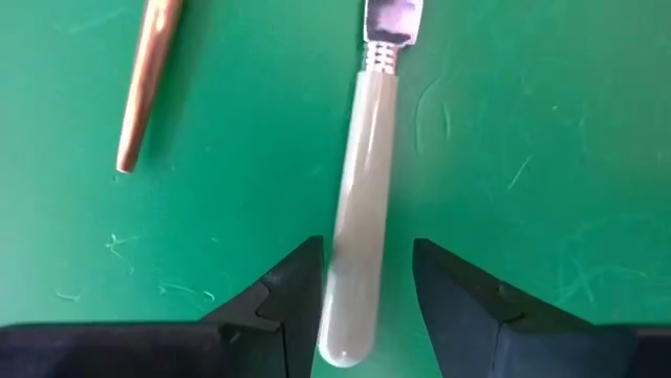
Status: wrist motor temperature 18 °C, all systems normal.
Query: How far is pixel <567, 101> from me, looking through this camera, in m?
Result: about 0.119 metres
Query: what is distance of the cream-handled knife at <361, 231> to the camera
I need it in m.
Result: about 0.107 metres
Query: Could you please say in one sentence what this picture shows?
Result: Two dark gripper jaws are on either side of the pale handle of a metal-ended tool on a scratched green surface, with part of a copper-coloured tapered object at the upper left.
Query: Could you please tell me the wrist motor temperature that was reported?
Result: The reported wrist motor temperature is 18 °C.
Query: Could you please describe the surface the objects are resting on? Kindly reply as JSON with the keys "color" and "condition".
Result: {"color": "green", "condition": "scratched"}
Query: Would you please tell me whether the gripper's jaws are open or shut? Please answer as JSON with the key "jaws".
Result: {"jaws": "open"}
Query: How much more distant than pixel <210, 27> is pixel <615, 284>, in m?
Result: about 0.029 metres
